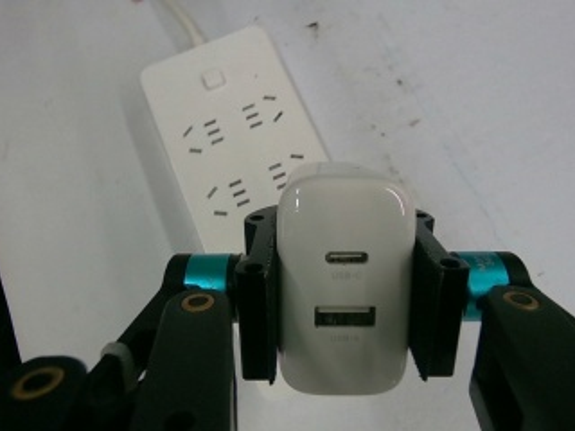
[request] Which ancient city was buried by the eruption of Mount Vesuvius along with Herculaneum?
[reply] Pompeii
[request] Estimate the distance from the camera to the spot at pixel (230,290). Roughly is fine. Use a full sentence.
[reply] In camera coordinates, the spot at pixel (230,290) has a depth of 84 millimeters.
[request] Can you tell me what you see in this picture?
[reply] My black gripper with teal parts is holding a white charger with USB-C and USB-A ports, and a white power strip lies on a pale surface behind it.
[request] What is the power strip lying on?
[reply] A pale, flat surface
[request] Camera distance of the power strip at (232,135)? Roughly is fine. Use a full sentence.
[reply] Relative to the camera, the power strip at (232,135) sits at a depth of 236 millimeters.
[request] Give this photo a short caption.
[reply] Gripper holding a white USB charger
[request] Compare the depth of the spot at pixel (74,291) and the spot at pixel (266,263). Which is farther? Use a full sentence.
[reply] When the spot at pixel (74,291) and the spot at pixel (266,263) are compared by camera distance, the farther is the spot at pixel (74,291).
